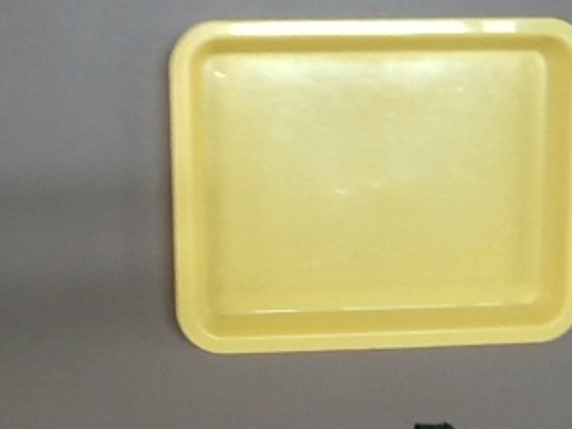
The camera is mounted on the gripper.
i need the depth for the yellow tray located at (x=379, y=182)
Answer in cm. It's 63.1 cm away.
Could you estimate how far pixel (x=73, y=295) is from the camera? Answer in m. Pixel (x=73, y=295) sits about 0.619 m away.
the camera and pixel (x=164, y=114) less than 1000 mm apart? Yes.
